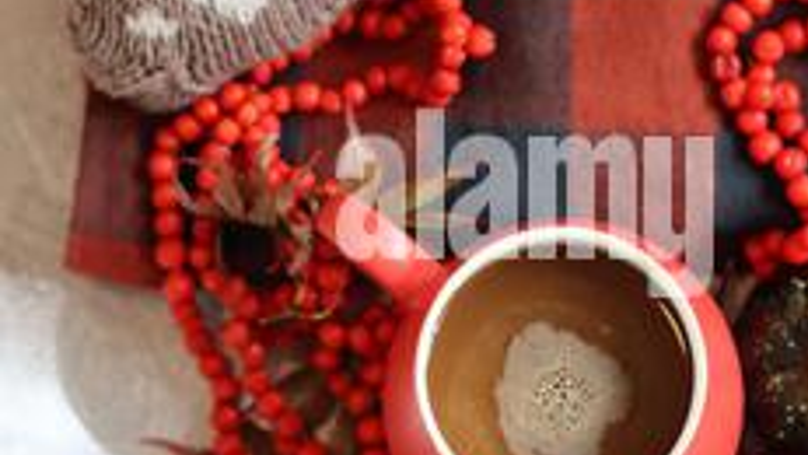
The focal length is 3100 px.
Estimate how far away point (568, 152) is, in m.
0.882
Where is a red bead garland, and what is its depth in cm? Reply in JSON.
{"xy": [358, 365], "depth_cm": 90.0}
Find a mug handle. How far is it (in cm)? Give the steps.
Position in the image: (383, 250)
Endpoints: (327, 204), (431, 292)
Size in pixels = √((431 − 327)² + (292 − 204)²) = 136 px
Real size ≈ 3.7 cm
Depth = focal length × real size ÷ size in pixels = 3100 × 3.7 ÷ 136 = 84.3 cm
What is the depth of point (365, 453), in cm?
89.1
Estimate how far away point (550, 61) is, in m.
0.885
